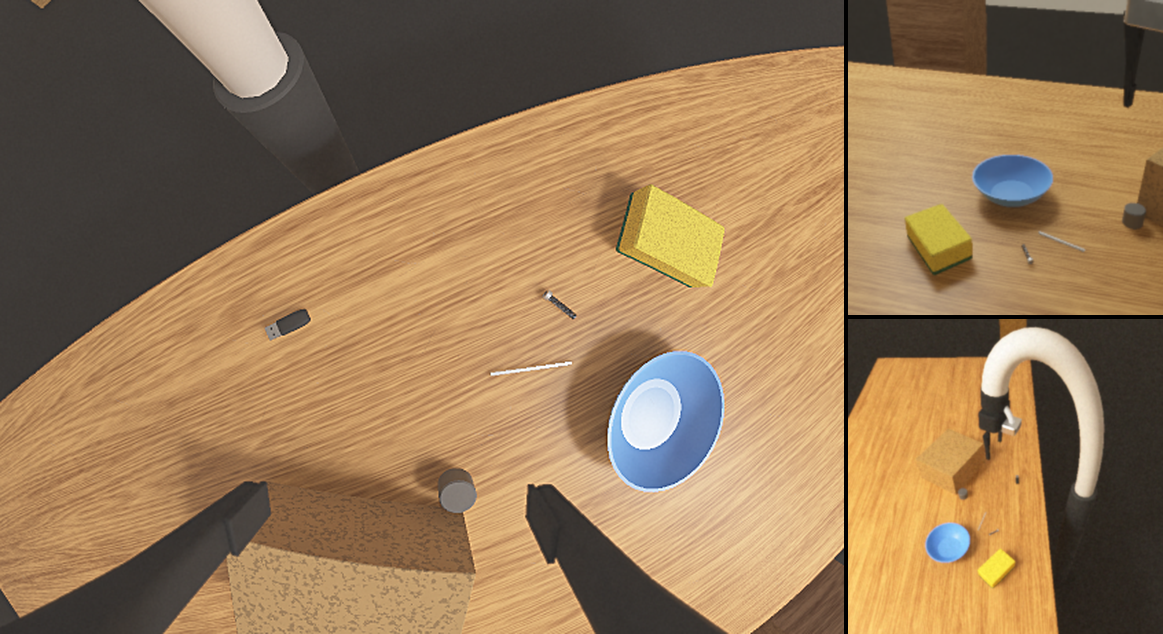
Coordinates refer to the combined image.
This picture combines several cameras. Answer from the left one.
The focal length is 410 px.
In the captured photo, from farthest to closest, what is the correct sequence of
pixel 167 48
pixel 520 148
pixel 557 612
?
1. pixel 167 48
2. pixel 557 612
3. pixel 520 148

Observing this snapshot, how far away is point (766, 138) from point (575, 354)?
1.186 feet

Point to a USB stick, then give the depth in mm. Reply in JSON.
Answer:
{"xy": [287, 323], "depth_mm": 325}

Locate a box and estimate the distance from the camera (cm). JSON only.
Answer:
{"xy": [352, 574], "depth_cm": 24.3}

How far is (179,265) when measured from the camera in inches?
40.55

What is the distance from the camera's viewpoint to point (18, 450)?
0.338 meters

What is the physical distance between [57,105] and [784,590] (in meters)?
2.429

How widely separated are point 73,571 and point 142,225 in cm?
99.1

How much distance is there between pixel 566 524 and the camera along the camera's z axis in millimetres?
78

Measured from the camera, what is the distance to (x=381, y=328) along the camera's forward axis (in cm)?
33.5

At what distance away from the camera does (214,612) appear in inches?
13.72

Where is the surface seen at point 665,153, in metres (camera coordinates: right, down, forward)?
(0.236, -0.159, 0.329)

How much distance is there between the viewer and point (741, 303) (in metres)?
0.336

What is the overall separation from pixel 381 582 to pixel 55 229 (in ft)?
5.114

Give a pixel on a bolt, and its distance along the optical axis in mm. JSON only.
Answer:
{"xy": [559, 305], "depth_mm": 328}

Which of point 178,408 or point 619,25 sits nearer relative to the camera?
point 178,408

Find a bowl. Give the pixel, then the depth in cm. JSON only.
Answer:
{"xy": [665, 421], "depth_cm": 33.7}

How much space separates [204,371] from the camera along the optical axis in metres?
0.335

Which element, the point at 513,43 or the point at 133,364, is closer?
the point at 133,364

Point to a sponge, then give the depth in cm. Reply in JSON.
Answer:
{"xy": [670, 237], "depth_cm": 29.6}

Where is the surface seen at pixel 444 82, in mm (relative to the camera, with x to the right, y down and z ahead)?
(61, -652, 1012)

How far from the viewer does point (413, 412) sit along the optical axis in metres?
0.338

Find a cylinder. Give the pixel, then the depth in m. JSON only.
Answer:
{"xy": [457, 489], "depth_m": 0.313}
